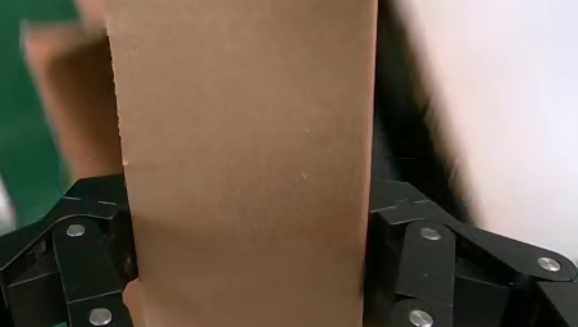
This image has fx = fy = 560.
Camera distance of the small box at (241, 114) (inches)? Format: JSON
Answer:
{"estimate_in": 5}
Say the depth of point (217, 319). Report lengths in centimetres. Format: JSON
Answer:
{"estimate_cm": 14}
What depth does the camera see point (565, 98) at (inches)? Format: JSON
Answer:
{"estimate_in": 23}
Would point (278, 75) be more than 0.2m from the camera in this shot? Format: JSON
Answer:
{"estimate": false}
